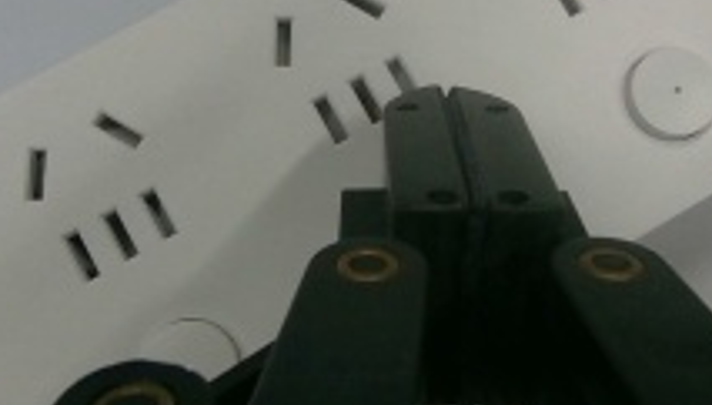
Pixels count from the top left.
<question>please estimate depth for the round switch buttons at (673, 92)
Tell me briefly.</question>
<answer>It's roughly 10.8 cm from the lens.</answer>
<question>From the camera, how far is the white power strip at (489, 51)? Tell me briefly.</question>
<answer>It's roughly 11.1 cm from the lens.</answer>
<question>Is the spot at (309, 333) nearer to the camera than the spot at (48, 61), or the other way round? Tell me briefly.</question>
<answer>The spot at (309, 333) is in front.</answer>
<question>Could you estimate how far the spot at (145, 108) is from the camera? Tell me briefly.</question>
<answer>I'd estimate 11.1 cm.</answer>
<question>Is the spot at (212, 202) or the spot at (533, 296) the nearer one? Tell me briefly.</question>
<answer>The spot at (533, 296) is the nearer one.</answer>
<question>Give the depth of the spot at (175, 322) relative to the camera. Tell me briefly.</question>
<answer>About 10.6 cm.</answer>
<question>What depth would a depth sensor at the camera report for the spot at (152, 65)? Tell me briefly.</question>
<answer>It's roughly 11.2 cm from the lens.</answer>
